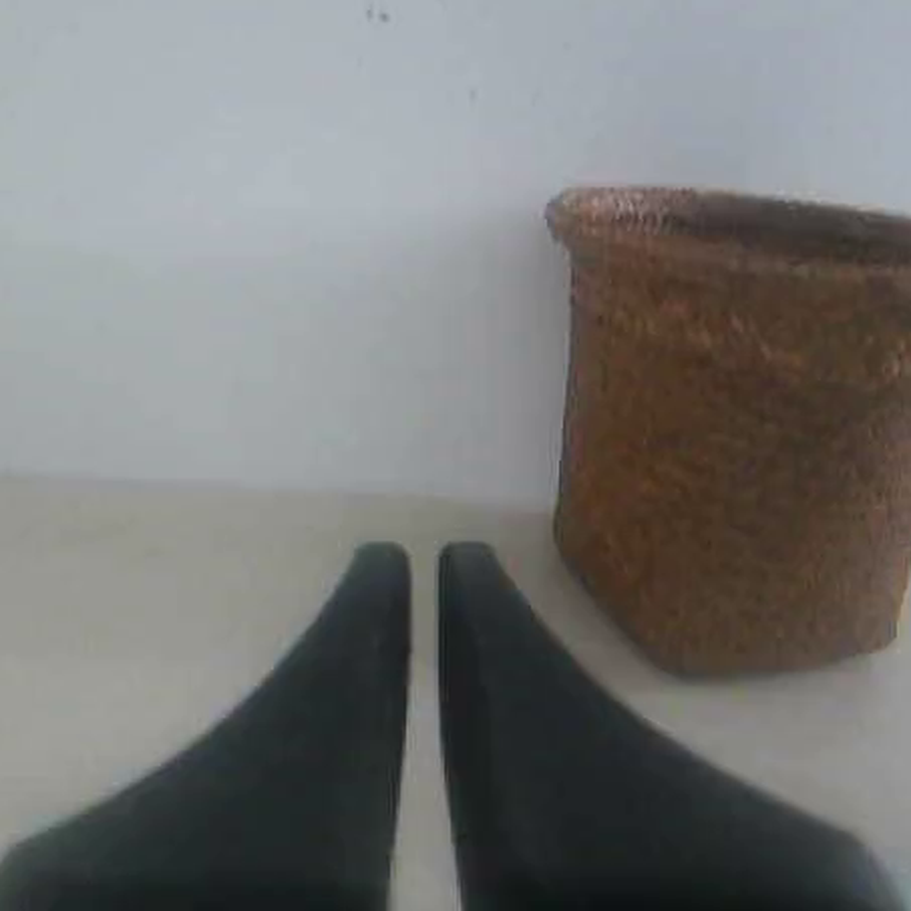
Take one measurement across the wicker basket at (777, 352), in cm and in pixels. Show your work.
True size ≈ 30.1 cm
Edges: (793, 204), (793, 666)
Apparent size = 666 − 204 = 462 px
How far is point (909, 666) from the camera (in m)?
0.574
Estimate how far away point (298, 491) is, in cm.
69.6
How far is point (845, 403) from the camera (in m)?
0.483
